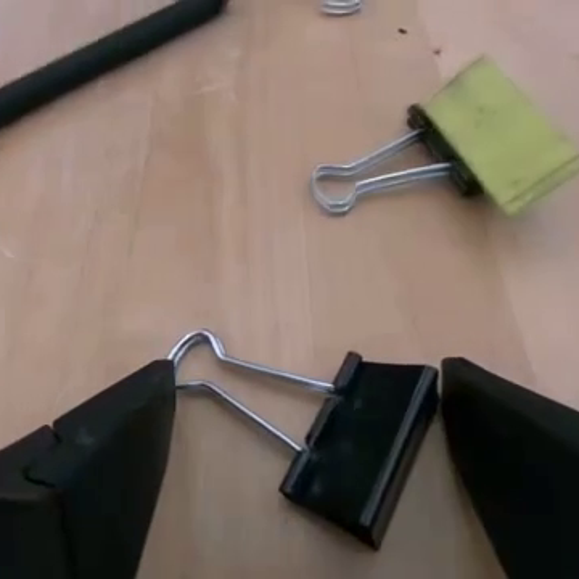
### Lateral offset, tool tip to the black binder clip near (357, 443)? Measure in millimetres.
5 mm to the right.

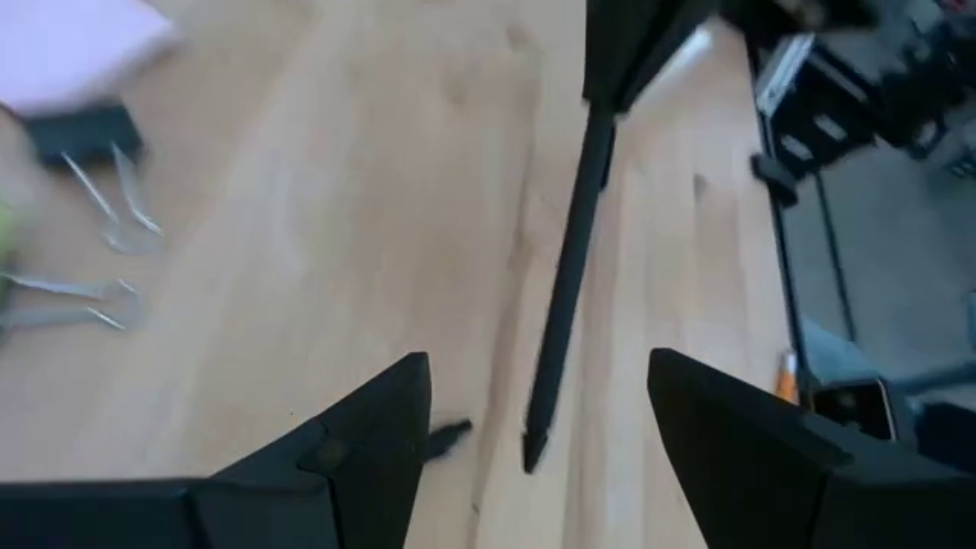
### Lateral offset, tool tip to the pen near (560, 305)? Measure in millimetres.
13 mm to the right.

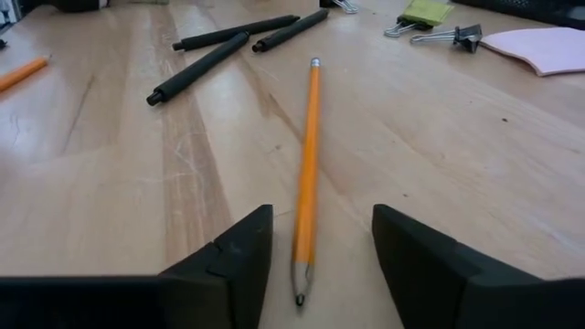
### Lateral offset, tool tip to the orange pencil near (307, 174)? Measure in millimetres.
5 mm to the left.

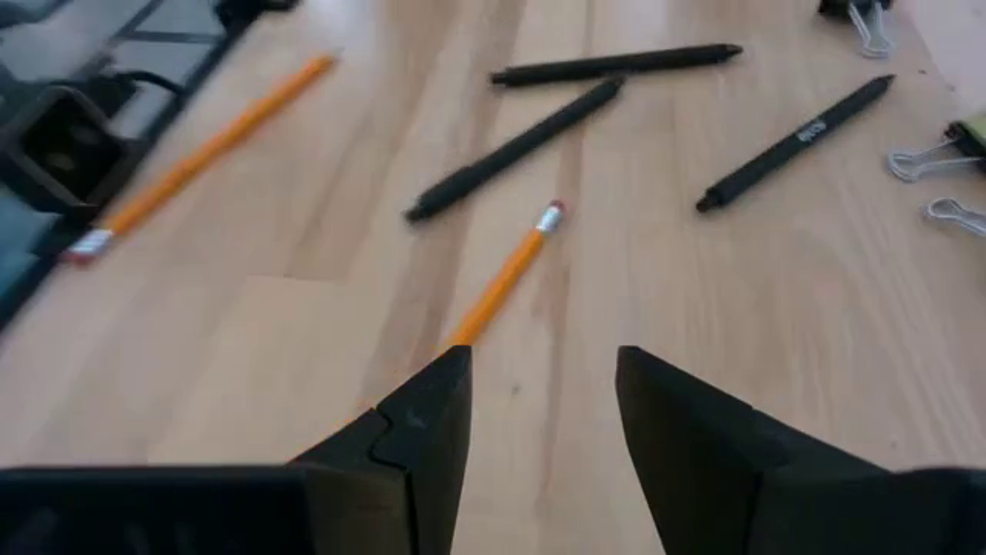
### Lateral offset, tool tip to the orange pencil near (503, 293)? Measure in millimetres.
8 mm to the left.

